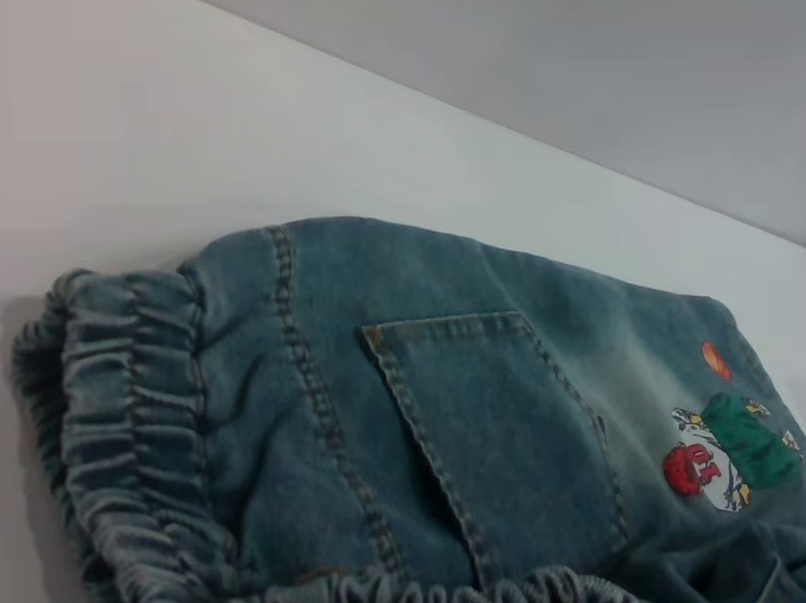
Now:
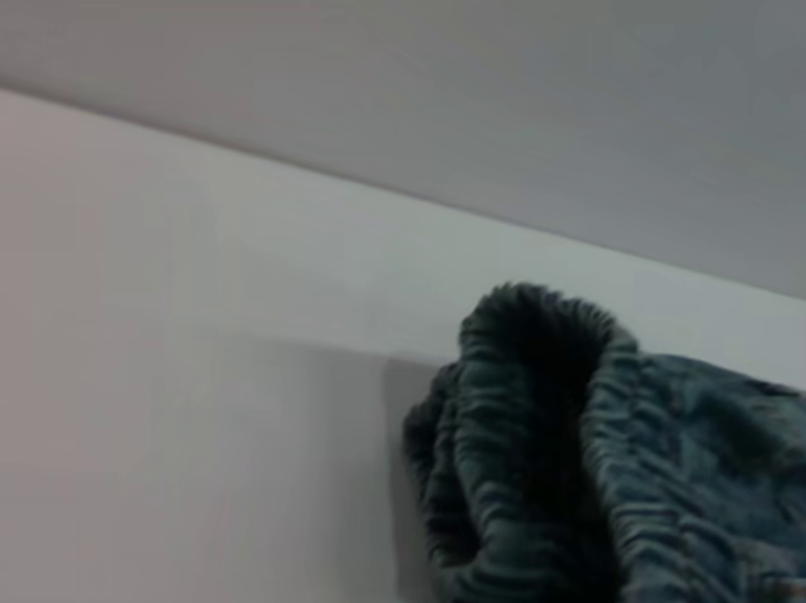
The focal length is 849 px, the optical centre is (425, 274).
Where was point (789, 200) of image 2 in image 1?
[460, 3]
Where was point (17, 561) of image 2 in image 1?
out of view
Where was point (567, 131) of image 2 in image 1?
out of view
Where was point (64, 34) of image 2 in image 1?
out of view
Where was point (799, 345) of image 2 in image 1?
[459, 153]
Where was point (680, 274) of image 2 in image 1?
[353, 71]
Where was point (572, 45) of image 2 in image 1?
out of view
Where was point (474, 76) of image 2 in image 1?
out of view
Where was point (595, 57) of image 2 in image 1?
out of view
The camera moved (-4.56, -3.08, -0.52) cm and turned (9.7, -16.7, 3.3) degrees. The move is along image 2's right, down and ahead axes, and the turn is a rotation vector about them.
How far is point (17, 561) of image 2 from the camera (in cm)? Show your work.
In image 1: out of view, so can't triangulate
Depth ≈ 21.4 cm
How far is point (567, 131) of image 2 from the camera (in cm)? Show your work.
In image 1: out of view, so can't triangulate
Depth ≈ 38.1 cm
